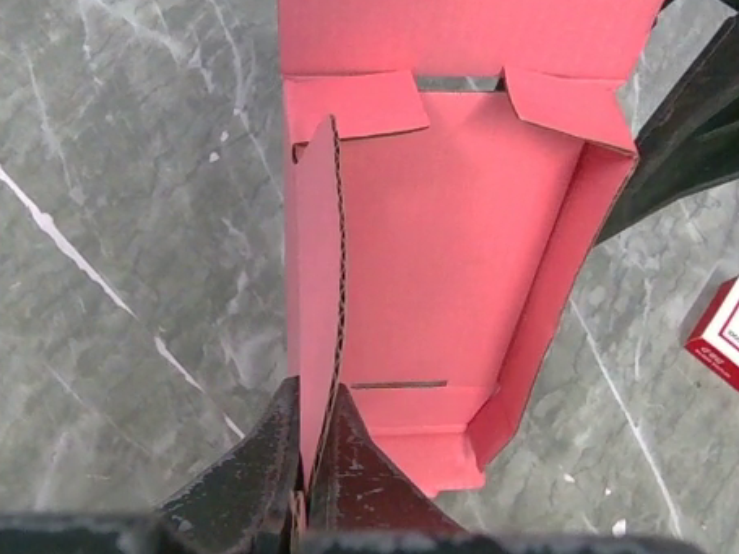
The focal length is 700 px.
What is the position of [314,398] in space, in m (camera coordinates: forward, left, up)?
(0.117, 0.009, -0.020)

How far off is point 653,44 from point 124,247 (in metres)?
0.275

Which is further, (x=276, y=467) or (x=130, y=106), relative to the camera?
(x=130, y=106)

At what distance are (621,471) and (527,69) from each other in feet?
0.662

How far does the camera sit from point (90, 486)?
0.822 feet

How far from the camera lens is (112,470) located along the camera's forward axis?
9.98 inches

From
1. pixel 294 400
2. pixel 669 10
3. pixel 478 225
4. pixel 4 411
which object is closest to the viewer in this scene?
pixel 294 400

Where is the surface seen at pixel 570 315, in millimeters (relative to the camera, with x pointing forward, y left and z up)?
(306, -87, -17)

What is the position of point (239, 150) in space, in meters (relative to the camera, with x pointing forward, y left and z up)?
(0.301, 0.056, 0.054)

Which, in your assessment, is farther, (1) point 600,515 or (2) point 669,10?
(2) point 669,10

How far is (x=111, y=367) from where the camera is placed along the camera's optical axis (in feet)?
0.868

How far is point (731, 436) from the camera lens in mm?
303

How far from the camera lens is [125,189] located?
287mm

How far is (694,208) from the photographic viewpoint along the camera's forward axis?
33.5cm

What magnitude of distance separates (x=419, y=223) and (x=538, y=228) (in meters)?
0.030

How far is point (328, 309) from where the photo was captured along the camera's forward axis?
12.2 cm

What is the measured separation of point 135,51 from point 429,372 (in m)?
0.199

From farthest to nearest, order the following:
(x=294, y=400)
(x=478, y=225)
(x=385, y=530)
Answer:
(x=478, y=225) > (x=294, y=400) > (x=385, y=530)

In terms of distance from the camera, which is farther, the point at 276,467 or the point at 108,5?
the point at 108,5

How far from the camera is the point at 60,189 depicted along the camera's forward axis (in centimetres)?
28.2

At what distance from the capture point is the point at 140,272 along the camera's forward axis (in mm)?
278

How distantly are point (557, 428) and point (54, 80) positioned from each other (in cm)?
25.7

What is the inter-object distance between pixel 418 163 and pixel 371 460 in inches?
3.30
